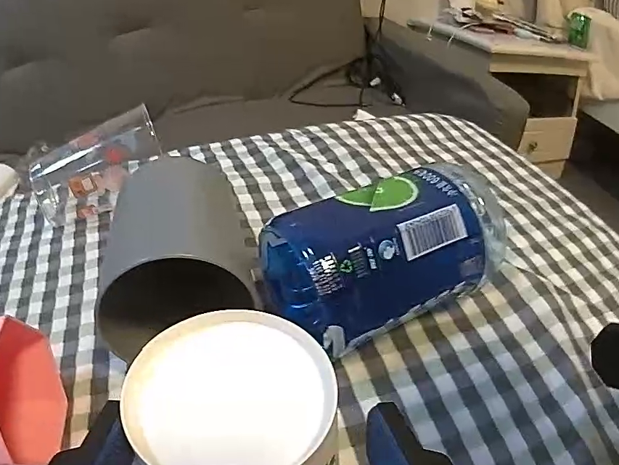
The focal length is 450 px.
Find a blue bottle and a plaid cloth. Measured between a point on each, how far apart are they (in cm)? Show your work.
Blue bottle: at (353, 265), depth ≈ 16.8 cm
Plaid cloth: at (493, 383), depth ≈ 18.5 cm
Difference across the image ≈ 9.2 cm
Depth difference = 18.5 - 16.8 = 1.7 cm
Total distance = √(difference across the image² + depth difference²) = √(9.2² + 1.7²) = 9.4 cm
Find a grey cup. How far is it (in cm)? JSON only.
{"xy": [179, 255], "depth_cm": 16.7}
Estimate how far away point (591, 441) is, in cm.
15.1
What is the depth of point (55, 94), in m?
0.92
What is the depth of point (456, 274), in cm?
18.4
